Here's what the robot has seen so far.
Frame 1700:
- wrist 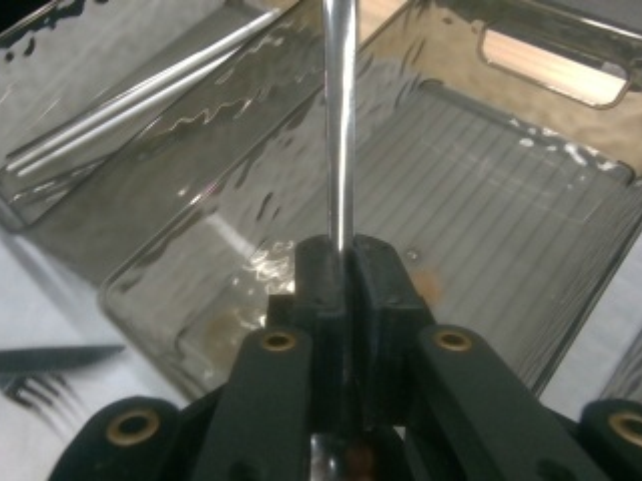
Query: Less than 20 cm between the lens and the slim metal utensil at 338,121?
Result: yes
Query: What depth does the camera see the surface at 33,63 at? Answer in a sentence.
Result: That's 29.2 cm.
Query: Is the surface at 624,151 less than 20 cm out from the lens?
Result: no
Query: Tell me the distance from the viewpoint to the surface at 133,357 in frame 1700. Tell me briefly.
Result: 24.0 cm from the camera.
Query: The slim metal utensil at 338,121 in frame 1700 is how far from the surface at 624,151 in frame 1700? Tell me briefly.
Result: 24.4 cm
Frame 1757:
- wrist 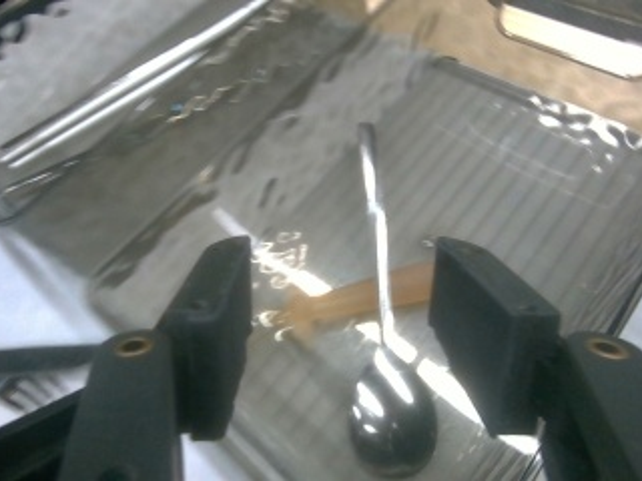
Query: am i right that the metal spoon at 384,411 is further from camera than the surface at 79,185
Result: no
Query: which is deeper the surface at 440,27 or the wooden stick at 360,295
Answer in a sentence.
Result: My answer is the surface at 440,27.
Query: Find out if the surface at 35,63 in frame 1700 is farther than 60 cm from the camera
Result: no
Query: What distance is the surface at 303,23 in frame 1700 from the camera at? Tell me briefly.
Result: 26.4 cm, roughly.
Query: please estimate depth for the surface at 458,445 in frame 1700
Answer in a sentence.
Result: The surface at 458,445 in frame 1700 sits about 5.5 cm away.
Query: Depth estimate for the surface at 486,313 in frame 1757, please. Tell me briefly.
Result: 7.9 cm, roughly.
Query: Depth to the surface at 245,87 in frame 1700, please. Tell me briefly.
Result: 25.5 cm or so.
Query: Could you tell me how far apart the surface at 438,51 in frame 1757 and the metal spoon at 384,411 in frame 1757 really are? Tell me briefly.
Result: Around 23.0 cm, point to point.
